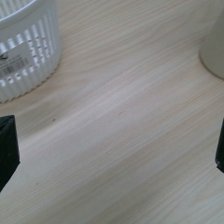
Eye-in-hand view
Input: Say which is nearer to the lens: the spot at pixel (102, 88) or the spot at pixel (192, 163).
Output: spot at pixel (192, 163)
Input: Which lies at the greater depth: the spot at pixel (80, 59) or the spot at pixel (173, 186)?
Output: spot at pixel (80, 59)
Input: Say the depth of the spot at pixel (52, 49). Use cm. Just the number.
Output: 22.0
